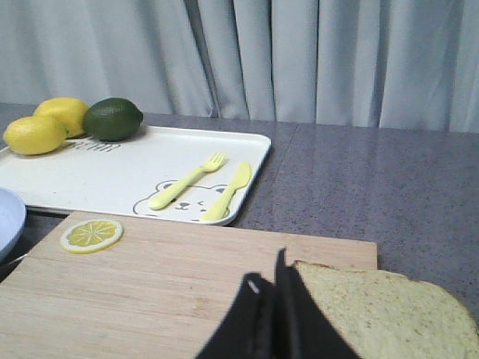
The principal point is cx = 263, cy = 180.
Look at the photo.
### camera frame is x right, y up, z backward. where is the slice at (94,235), in m?
(-0.168, -0.054, -0.455)

### hey, could you tell me where the bread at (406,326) is compared to the gripper's fingertips? i'd like x, y, z in m, with the camera's axes being x right, y up, z backward.
(0.099, -0.072, -0.213)

